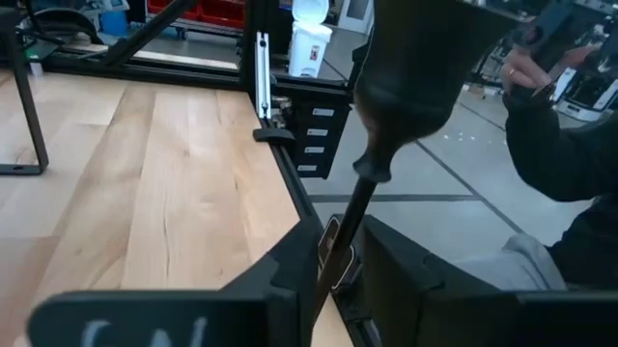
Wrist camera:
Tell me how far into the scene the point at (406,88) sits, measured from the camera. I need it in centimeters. 6.6cm
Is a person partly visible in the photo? Yes, part of a person can be seen on the right.
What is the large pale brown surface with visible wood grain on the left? A wooden tabletop
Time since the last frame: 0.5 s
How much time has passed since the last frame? 0.5 s
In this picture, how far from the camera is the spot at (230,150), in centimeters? 40.2cm
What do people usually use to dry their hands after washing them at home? A towel
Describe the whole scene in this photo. A black gripper reaches in from the bottom of the view, with a dark object that has a wide top and a thin stem between its fingers. To the left is a light wooden tabletop with a black frame, and to the right a person in dark sleeves sits above a pale tiled floor. Red bins, a white container and other equipment are in the background.
